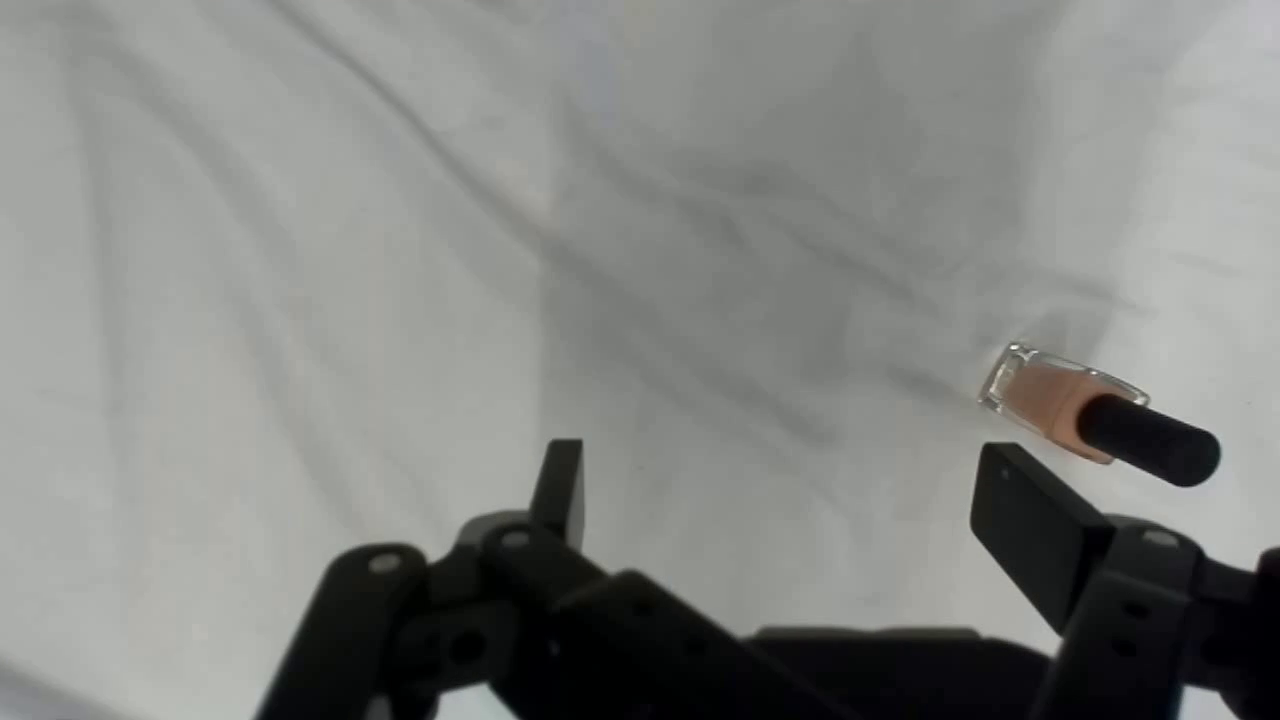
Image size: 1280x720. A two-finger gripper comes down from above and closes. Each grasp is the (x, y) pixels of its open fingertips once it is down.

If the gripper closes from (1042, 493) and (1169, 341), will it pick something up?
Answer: Yes

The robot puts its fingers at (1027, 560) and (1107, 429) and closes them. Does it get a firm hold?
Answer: No

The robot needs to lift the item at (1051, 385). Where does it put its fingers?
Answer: [[1076, 476], [1142, 366]]

